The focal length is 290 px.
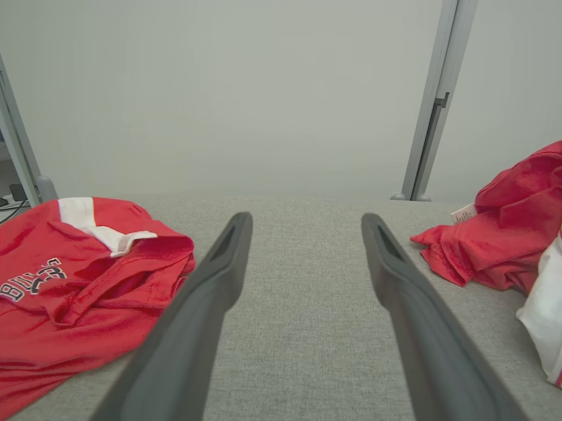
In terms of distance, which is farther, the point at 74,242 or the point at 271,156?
the point at 271,156

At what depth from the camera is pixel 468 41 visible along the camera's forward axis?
0.543m

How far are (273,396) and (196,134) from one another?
644 millimetres

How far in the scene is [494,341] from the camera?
0.685 feet

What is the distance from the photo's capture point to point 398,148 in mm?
677

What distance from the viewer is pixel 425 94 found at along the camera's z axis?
1.998 feet

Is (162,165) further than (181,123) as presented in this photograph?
Yes

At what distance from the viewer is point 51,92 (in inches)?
27.77

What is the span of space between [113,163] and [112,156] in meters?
0.018

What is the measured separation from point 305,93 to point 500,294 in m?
0.545

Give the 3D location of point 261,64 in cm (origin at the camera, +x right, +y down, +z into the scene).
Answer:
(-4.3, -32.0, 62.2)

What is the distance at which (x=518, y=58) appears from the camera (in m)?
0.543

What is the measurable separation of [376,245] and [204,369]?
5.5cm

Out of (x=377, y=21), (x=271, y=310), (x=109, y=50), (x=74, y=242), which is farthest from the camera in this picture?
(x=109, y=50)

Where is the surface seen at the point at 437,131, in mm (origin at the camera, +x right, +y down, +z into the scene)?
(375, -190, 645)

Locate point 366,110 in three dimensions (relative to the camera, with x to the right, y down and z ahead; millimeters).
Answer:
(198, -233, 641)

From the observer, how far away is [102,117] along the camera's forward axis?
72.4cm

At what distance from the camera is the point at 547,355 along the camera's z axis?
0.179m

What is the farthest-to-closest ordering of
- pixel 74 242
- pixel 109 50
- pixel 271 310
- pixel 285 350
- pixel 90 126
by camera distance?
pixel 90 126 → pixel 109 50 → pixel 74 242 → pixel 271 310 → pixel 285 350

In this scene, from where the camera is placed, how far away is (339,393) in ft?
0.618

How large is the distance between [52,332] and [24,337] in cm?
3.9

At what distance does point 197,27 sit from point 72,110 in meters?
0.375

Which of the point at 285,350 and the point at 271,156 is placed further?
the point at 271,156
